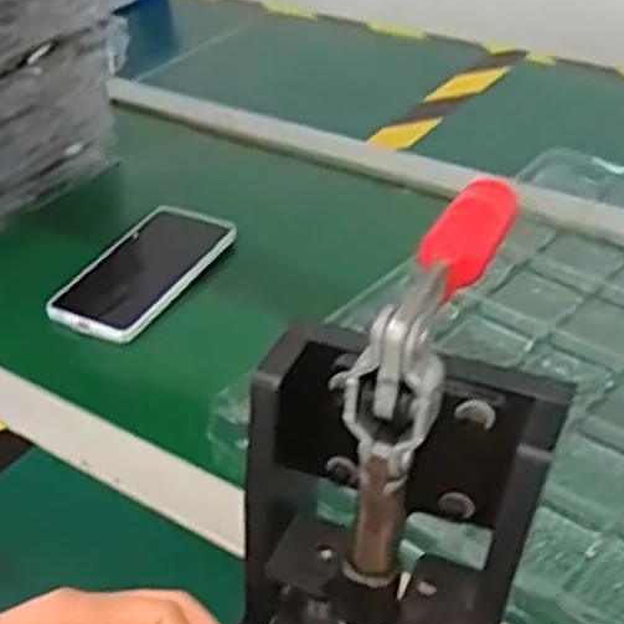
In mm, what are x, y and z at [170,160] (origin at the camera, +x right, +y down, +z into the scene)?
(-153, -156, 972)

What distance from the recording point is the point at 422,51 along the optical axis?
4.061 ft

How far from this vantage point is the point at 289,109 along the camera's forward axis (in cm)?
122.2

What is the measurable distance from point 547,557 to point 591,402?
5.69 inches

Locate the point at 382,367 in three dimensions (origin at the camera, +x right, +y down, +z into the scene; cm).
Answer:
(1.9, 1.6, 25.3)

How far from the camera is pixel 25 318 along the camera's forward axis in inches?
32.21

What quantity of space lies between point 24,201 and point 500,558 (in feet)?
2.112

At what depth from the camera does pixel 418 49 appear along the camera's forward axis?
4.048 feet

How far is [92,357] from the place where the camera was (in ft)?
3.036

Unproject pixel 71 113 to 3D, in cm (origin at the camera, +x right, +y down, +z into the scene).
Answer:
(-22.3, -17.8, 83.5)

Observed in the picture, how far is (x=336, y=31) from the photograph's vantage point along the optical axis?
1193mm

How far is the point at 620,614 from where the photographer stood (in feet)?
1.519

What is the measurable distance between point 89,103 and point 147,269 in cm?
16.7

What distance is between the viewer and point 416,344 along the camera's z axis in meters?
0.249

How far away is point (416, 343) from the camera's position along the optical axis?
0.249 metres
